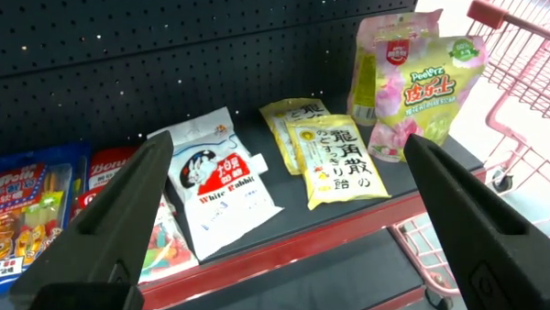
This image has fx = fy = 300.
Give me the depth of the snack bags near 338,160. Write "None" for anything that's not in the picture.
50.6 centimetres

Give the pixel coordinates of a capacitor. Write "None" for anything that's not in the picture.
None

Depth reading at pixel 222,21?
48.9 centimetres

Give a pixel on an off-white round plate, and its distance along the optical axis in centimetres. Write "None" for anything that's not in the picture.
None

